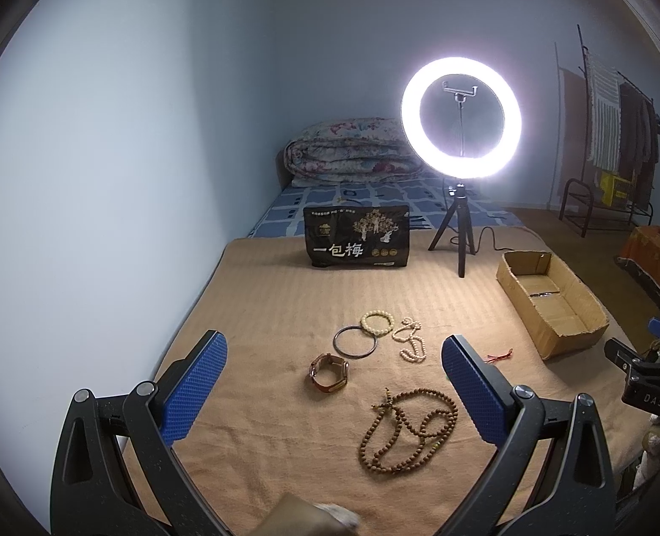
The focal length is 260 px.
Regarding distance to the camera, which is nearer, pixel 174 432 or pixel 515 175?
pixel 174 432

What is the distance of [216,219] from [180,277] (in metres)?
0.224

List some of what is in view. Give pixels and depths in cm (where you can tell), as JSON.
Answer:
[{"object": "tan blanket", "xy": [267, 315], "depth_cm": 48.9}, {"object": "cream bead bracelet", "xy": [376, 323]}, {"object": "pearl strand", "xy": [410, 338]}, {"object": "brown bead necklace", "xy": [408, 429]}, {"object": "folded quilt", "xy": [352, 152], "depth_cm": 119.0}, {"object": "watch", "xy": [328, 371], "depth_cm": 37.3}]

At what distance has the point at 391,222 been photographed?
0.553 meters

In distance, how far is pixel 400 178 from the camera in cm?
125.4

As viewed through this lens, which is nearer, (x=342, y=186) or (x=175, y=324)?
(x=175, y=324)

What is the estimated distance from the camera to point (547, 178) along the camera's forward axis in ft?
5.111

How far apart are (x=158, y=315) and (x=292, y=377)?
11.20 inches

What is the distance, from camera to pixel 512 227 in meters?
0.728

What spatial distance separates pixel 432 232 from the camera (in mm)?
727

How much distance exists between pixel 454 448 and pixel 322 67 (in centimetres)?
180.9

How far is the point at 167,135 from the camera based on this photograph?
1.373 ft

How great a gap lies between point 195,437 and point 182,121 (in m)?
0.620

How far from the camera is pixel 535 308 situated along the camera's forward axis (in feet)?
1.100

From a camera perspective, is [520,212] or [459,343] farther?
[520,212]

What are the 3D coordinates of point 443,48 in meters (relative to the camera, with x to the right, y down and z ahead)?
(0.763, -1.465, 1.151)

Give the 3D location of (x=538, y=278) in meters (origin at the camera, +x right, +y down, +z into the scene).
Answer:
(0.496, 0.030, 0.475)

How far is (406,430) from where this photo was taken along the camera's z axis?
27.7cm
